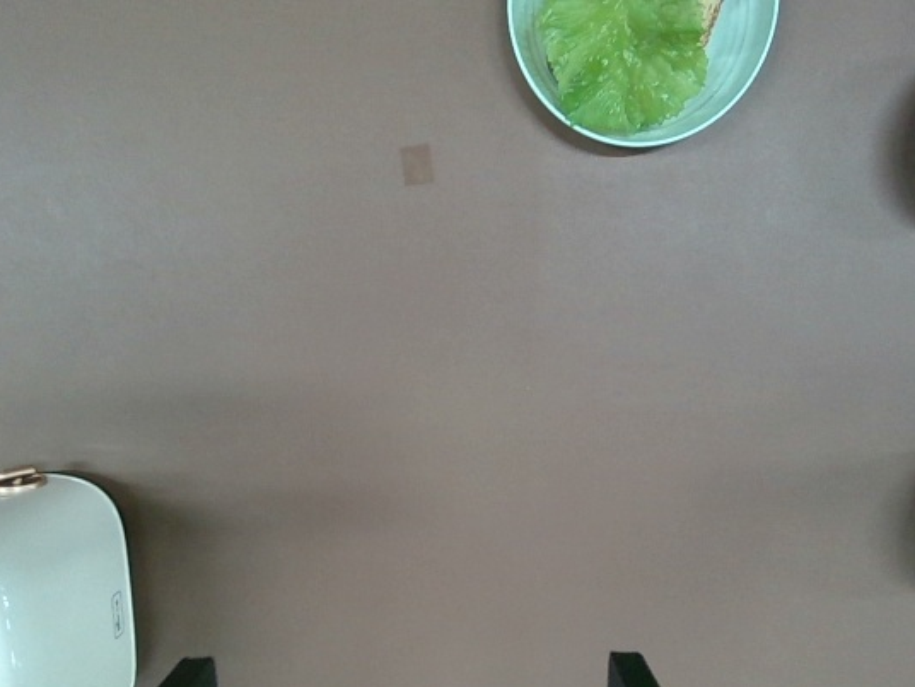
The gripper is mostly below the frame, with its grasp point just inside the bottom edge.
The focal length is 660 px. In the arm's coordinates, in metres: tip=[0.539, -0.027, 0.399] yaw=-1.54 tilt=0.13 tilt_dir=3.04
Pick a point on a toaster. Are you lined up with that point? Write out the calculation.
Toaster: pixel (17, 568)
Spot straight below the gripper: (453, 385)
Error right in the image: about -0.300 m
Error up in the image: about -0.097 m
Image right, in the arm's axes = (cos(yaw), sin(yaw)) = (cos(-1.54), sin(-1.54)) = (0.031, -1.000)
Image up, in the arm's axes = (-sin(yaw), cos(yaw)) = (1.000, 0.031)
Move = error right * image right + error up * image up = -0.300 * (0.031, -1.000) + (-0.097) * (1.000, 0.031) = (-0.106, 0.297) m
Target = tip + move = (0.539, -0.027) + (-0.106, 0.297) = (0.433, 0.270) m
Length of the move = sqrt((-0.106)^2 + 0.297^2) = 0.315 m
Lined up (within 0.02 m)? 0.315 >= 0.02, so no
